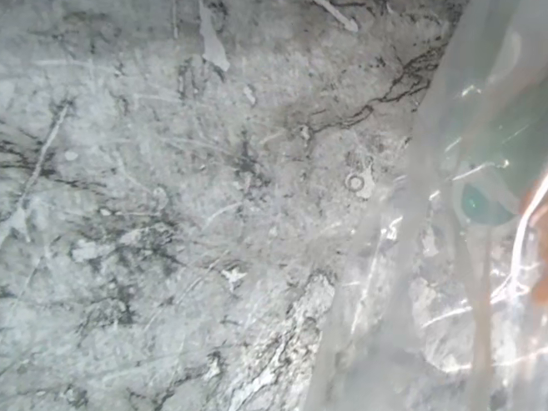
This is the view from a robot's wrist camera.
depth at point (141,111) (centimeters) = 17.4
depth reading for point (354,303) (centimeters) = 19.1
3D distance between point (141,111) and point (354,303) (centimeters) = 8.5
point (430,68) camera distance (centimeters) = 16.7
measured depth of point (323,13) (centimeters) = 16.4
